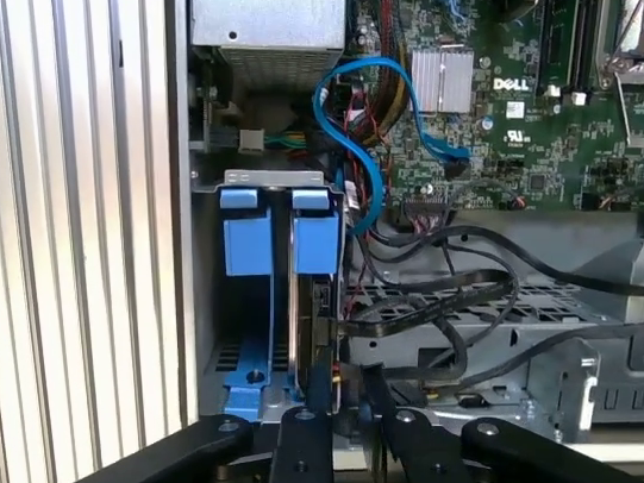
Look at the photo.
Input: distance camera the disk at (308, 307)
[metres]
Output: Approximately 0.227 m.
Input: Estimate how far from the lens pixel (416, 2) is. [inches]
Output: Approximately 12.9 in.
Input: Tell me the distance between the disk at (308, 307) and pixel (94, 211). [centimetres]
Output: 21.7 cm or so.
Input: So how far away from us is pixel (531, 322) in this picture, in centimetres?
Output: The depth is 30.2 cm.
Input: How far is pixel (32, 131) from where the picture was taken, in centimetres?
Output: Roughly 33.8 cm.
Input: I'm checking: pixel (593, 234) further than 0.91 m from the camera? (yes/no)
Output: no
